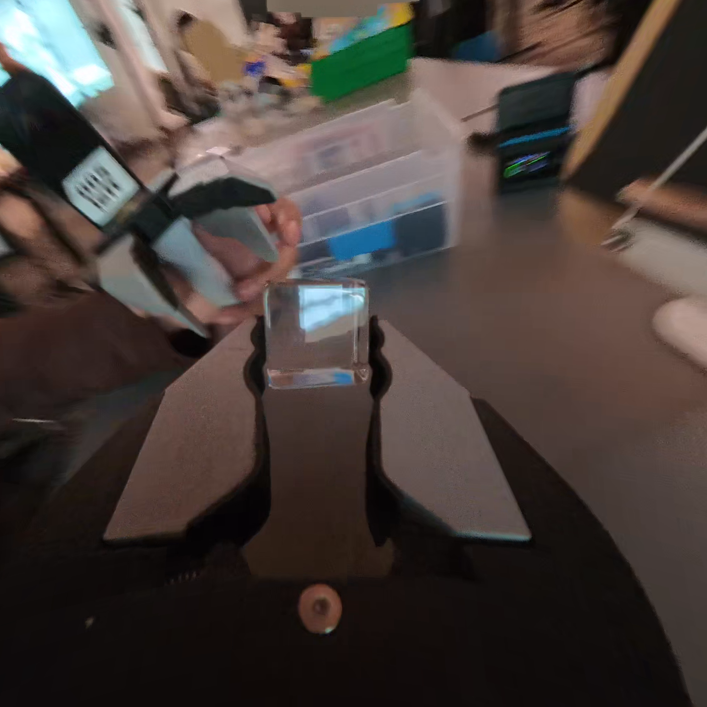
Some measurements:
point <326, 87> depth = 1041 mm
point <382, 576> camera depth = 191 mm
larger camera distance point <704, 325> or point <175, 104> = point <175, 104>
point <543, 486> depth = 75 mm
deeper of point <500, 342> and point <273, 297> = point <500, 342>
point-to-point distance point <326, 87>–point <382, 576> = 1218 mm
